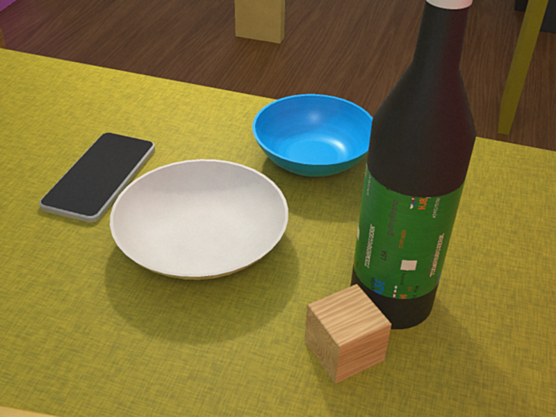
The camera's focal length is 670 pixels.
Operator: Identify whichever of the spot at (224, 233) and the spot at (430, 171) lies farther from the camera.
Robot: The spot at (224, 233).
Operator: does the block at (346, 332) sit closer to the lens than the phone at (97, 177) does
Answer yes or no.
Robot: Yes.
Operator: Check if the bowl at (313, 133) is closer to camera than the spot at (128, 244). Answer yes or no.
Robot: No.
